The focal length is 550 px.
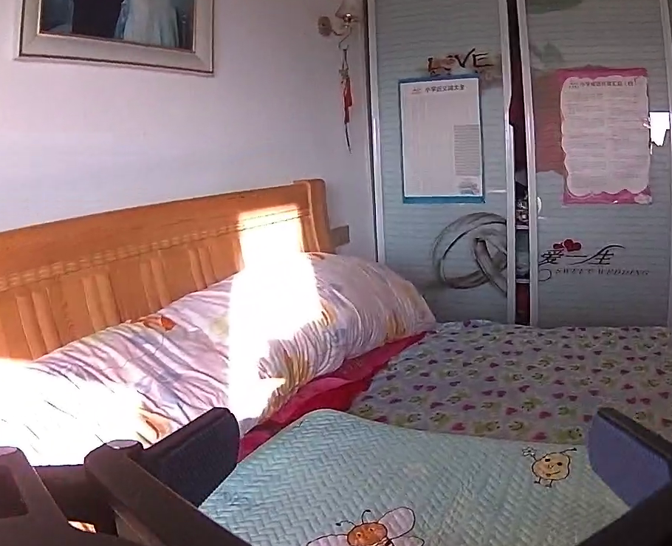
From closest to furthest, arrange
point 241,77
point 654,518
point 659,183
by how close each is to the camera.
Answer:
point 654,518
point 241,77
point 659,183

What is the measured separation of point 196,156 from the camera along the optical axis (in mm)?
1716

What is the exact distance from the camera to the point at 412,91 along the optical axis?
8.591 ft

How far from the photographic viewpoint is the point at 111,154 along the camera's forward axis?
4.638 ft

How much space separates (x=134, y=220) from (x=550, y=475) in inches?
43.65

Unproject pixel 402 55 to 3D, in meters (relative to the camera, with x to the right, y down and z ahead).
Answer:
(0.310, -1.098, 2.604)

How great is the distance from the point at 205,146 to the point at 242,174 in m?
0.214

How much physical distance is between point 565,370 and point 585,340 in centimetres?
24.4

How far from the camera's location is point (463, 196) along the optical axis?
2611 millimetres

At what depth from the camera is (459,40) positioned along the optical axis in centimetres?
245.1

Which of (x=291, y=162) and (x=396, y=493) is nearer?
(x=396, y=493)

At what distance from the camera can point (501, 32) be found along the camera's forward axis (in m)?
2.345

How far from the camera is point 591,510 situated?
77.8 cm

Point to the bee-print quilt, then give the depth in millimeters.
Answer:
(465, 491), 905 millimeters

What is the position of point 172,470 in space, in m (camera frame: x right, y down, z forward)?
(-0.037, 0.042, 0.111)

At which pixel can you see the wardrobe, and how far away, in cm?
(583, 192), 232.9 cm

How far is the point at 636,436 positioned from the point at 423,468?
3.153ft

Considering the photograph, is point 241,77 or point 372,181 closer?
point 241,77

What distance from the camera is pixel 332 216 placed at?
8.192 ft

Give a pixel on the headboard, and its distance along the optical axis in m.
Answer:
[81, 273], 1.170 m
